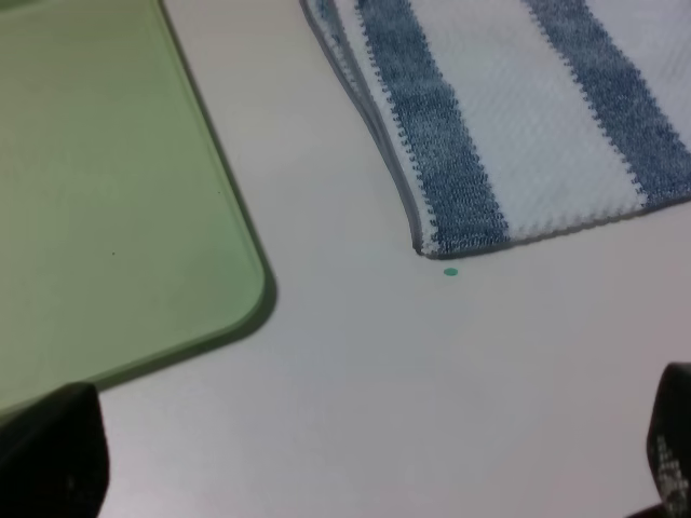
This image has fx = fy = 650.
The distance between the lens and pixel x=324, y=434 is 14 in.
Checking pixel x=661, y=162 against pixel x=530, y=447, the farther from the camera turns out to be pixel x=661, y=162.
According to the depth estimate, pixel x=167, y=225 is 17 in from the camera.
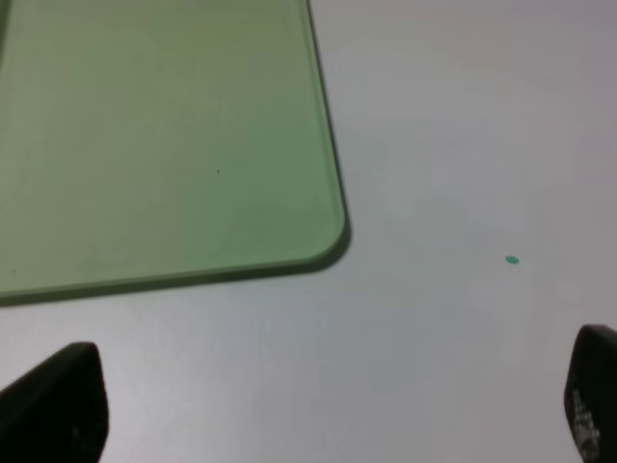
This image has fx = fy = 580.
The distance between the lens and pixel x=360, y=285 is 15 in.
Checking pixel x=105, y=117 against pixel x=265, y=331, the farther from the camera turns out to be pixel x=105, y=117.
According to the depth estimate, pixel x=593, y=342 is 4 in from the camera.
